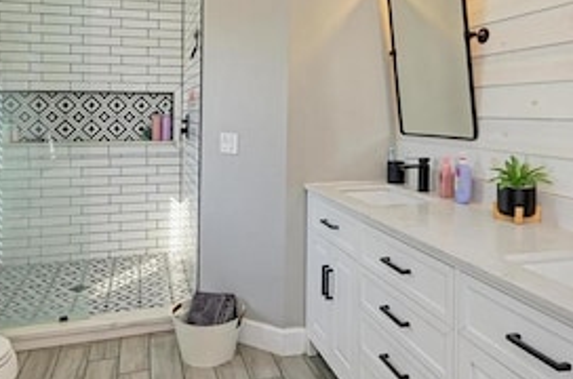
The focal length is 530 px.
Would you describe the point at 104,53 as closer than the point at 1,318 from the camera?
No

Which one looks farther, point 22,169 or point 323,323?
point 22,169

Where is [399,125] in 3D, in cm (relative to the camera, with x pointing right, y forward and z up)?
(61, 292, 37)

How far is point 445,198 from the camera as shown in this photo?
2.49 m

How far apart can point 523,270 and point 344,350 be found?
1181mm

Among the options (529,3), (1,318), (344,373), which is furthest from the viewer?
(1,318)

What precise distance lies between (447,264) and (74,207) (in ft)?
11.6

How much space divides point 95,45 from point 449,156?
3.14 m

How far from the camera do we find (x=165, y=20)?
4.45 m

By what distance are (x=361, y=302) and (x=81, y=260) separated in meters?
2.89

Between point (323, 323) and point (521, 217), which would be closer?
point (521, 217)

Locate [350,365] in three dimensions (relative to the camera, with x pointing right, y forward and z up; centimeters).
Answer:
(26, 239, -71)

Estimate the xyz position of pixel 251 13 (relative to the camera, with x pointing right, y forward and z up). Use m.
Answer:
(-0.19, 2.81, 0.98)

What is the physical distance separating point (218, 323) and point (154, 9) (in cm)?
281

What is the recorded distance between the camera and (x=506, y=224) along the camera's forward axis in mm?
1992

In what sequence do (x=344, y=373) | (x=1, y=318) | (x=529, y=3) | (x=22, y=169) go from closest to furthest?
(x=529, y=3)
(x=344, y=373)
(x=1, y=318)
(x=22, y=169)

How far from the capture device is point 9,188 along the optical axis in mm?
4024

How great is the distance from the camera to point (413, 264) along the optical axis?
182 cm

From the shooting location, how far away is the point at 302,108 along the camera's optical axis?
278 cm

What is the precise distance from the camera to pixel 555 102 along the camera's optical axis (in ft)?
6.25

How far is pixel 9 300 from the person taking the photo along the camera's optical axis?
11.3 feet

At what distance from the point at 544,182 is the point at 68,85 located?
145 inches

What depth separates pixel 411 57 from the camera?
104 inches
